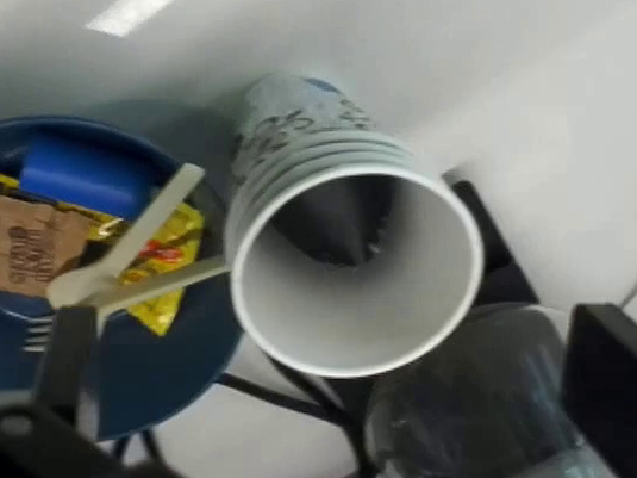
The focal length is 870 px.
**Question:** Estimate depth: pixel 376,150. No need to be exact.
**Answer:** Somewhere near 0.30 m.

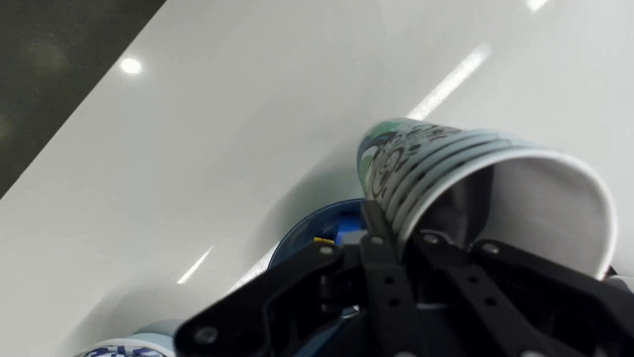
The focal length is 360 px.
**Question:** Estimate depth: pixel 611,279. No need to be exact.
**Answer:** Somewhere near 0.35 m.

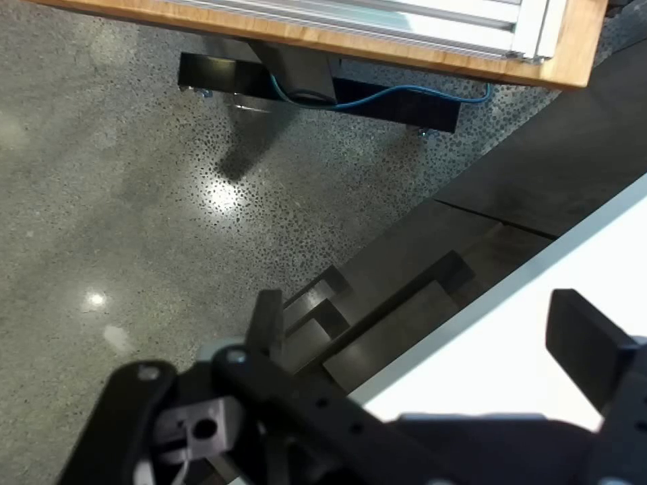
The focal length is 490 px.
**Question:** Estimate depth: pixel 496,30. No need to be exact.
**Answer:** Somewhere near 0.37 m.

